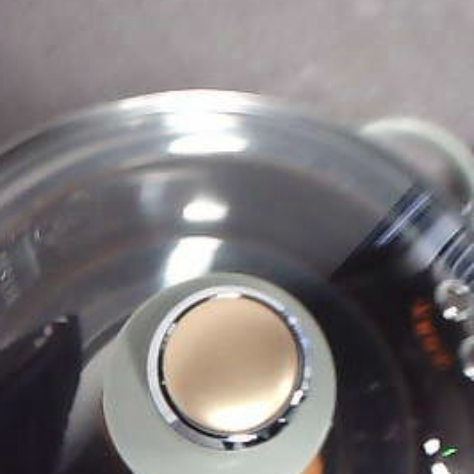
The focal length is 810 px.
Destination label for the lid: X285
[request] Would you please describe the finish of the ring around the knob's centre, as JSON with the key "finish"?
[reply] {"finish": "shiny metallic"}
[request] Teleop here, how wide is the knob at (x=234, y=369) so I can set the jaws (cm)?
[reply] 3.9 cm
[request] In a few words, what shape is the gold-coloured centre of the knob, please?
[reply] Round, like a disc
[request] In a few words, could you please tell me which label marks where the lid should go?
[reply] Label X285
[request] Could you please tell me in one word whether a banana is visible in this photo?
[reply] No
